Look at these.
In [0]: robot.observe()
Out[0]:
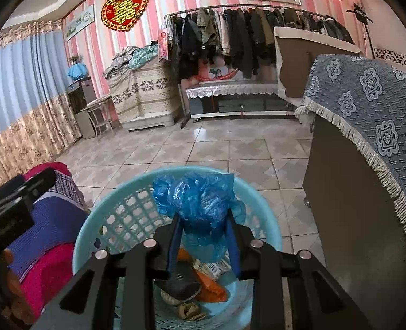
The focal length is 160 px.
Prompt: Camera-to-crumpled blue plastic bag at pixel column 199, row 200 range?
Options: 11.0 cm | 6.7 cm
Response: 11.0 cm

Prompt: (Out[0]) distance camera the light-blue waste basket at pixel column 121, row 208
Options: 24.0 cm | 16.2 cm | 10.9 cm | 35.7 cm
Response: 24.0 cm

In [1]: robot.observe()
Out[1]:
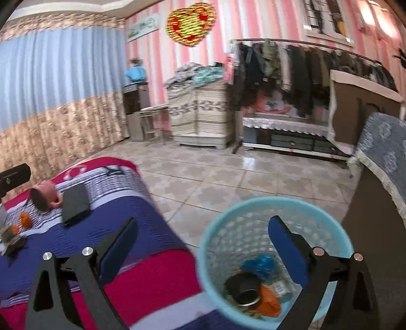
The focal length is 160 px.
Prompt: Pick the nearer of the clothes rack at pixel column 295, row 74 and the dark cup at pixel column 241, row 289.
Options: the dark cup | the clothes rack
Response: the dark cup

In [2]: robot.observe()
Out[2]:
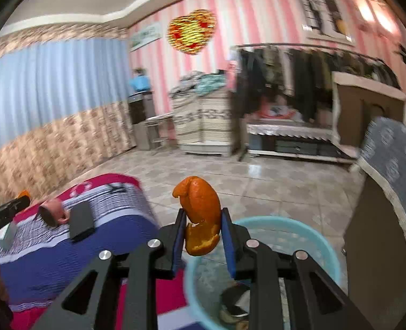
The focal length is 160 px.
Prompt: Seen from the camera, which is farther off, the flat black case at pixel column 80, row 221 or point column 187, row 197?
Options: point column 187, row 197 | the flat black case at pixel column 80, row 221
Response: the flat black case at pixel column 80, row 221

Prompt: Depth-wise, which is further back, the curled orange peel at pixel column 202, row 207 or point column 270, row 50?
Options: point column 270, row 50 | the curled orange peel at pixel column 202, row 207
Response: point column 270, row 50

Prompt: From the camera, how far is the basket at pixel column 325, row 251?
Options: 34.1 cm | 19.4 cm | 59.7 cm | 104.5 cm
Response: 19.4 cm

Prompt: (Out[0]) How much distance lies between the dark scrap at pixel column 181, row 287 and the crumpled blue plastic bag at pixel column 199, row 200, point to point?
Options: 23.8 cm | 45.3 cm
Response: 23.8 cm

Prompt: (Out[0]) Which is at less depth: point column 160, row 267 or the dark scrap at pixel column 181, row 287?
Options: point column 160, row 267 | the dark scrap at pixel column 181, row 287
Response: point column 160, row 267

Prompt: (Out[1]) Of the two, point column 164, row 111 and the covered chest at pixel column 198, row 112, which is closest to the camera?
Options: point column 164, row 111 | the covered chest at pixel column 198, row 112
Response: the covered chest at pixel column 198, row 112

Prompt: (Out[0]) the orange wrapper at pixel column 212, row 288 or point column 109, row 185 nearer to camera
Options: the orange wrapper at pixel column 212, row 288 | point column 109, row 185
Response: the orange wrapper at pixel column 212, row 288

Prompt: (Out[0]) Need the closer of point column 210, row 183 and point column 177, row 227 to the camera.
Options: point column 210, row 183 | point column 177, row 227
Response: point column 177, row 227

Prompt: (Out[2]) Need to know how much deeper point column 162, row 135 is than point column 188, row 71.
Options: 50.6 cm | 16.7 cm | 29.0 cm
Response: 50.6 cm

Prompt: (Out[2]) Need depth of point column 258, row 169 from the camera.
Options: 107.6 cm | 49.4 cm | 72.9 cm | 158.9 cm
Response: 158.9 cm

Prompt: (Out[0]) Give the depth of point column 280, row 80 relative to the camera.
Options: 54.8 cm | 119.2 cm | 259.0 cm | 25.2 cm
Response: 119.2 cm

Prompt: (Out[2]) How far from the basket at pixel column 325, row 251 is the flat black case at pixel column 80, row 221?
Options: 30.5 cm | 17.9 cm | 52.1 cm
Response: 52.1 cm

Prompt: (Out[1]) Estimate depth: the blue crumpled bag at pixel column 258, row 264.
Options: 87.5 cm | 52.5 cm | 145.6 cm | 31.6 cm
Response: 31.6 cm

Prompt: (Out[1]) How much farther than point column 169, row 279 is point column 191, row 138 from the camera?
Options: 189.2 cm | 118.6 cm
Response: 189.2 cm

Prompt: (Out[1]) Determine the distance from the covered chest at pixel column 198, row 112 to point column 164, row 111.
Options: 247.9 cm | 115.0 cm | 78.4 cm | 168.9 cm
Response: 78.4 cm

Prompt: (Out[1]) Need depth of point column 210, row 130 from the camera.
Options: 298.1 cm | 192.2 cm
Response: 192.2 cm

